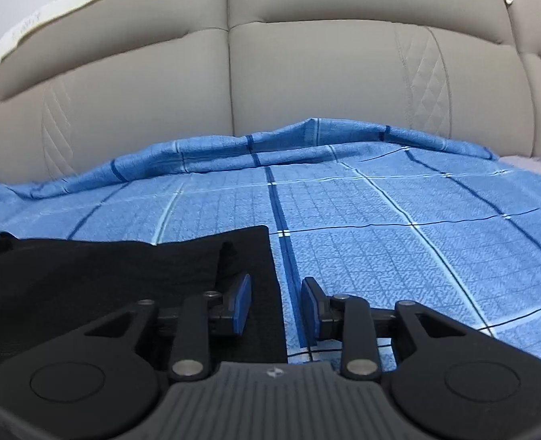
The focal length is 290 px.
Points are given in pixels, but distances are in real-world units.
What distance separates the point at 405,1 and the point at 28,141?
31.16 inches

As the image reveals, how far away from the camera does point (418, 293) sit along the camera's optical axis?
155mm

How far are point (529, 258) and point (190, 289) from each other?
0.774ft

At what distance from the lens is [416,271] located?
17.2cm

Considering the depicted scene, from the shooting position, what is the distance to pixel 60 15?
39.7 cm

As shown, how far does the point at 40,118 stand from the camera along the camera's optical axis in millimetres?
435

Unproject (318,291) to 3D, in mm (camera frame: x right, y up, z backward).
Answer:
(19, -28, -114)

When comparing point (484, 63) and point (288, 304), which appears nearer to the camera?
point (288, 304)

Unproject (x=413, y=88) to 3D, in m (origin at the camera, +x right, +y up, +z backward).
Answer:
(0.236, 0.214, -0.417)

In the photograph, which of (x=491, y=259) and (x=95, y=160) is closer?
(x=491, y=259)

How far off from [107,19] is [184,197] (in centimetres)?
43.2

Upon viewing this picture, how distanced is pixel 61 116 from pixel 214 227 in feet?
1.430

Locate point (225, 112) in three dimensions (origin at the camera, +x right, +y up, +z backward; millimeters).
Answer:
(-74, 176, -464)

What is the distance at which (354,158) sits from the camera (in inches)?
16.00

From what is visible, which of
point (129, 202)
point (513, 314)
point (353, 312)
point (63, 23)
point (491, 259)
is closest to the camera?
point (353, 312)

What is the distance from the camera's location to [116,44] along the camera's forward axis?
437 millimetres

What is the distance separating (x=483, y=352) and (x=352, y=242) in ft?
0.511

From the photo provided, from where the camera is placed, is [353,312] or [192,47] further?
[192,47]

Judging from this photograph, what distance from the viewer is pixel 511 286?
0.472 feet

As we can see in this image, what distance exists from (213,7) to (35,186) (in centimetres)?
48.3

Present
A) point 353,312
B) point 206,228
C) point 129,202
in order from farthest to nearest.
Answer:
point 129,202 > point 206,228 > point 353,312

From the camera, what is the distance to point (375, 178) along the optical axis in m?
0.314

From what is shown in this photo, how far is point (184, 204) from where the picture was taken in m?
0.299
